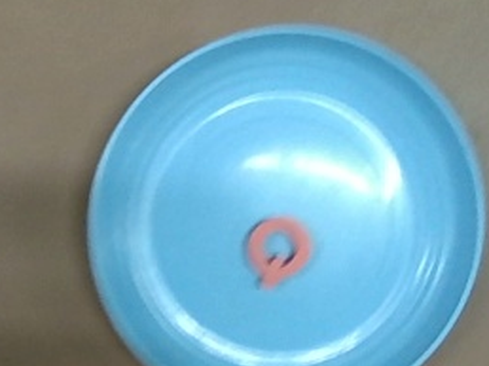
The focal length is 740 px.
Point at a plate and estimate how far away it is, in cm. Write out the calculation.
Pixel: (378, 156)
Opposite edges: (86, 223), (484, 223)
Size in pixels = 484 - 86 = 398 px
Physical size: about 19.8 cm
Distance from the camera = focal length * physical size / size in pixels = 740 * 19.8 / 398 = 36.8 cm
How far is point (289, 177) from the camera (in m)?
0.381
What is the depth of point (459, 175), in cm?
36.5
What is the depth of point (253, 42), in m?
0.354
